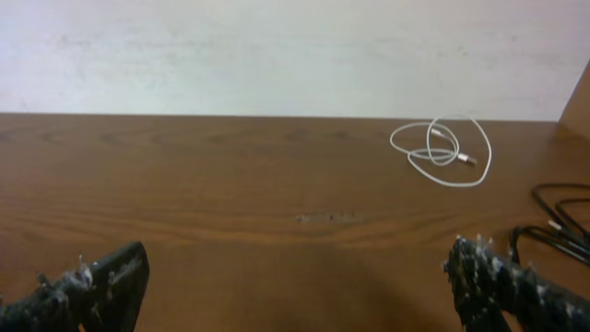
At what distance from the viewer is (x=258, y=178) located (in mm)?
430

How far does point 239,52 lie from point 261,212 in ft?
1.077

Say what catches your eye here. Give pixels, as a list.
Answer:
- black cable [553, 217]
- white cable [442, 151]

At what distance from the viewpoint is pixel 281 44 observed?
1.780 ft

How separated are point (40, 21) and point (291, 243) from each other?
0.600 m

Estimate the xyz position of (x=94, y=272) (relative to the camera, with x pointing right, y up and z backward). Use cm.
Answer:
(-4.9, -2.7, -7.4)

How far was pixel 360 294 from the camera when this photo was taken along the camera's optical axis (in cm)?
27.3

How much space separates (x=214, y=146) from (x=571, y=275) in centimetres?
48.2

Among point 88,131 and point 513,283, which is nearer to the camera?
point 513,283

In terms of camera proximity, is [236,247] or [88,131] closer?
[236,247]

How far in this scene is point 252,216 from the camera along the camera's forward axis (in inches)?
14.22

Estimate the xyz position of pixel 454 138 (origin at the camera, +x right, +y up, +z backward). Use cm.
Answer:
(29.4, 4.7, -53.8)

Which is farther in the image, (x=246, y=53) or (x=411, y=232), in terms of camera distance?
(x=246, y=53)

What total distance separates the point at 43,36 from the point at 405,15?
650mm

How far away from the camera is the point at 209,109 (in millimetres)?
610

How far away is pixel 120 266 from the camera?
0.081m

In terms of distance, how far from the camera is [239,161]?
466 mm

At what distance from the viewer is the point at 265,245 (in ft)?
1.058
